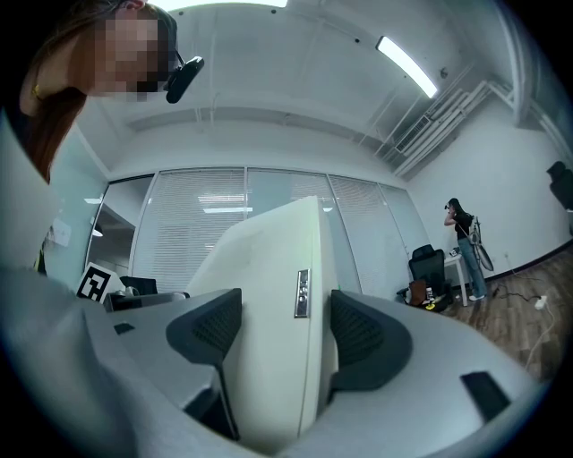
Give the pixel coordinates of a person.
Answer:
(466, 246)

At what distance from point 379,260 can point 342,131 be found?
2417 millimetres

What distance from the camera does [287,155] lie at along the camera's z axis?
67.98 inches

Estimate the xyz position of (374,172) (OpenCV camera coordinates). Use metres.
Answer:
(1.644, -1.018, 2.173)

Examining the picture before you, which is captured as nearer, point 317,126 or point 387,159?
point 317,126

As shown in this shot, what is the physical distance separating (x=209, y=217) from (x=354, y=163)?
7.669ft

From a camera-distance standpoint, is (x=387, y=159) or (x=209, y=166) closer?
(x=209, y=166)

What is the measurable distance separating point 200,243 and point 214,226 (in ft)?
0.65

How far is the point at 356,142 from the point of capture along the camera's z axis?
2.45 meters

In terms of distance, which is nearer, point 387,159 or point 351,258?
point 351,258

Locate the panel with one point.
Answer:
(268,314)

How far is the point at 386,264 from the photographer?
1411 millimetres

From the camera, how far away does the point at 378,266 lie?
1374 mm

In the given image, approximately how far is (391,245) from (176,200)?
8.608 ft

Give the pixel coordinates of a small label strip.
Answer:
[303,294]

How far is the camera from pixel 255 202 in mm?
1339

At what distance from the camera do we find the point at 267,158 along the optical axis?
1.61m

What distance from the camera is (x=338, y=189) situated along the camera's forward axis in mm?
1717

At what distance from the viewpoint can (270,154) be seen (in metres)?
1.66

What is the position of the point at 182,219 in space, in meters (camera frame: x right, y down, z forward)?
(-0.981, -0.063, 1.077)
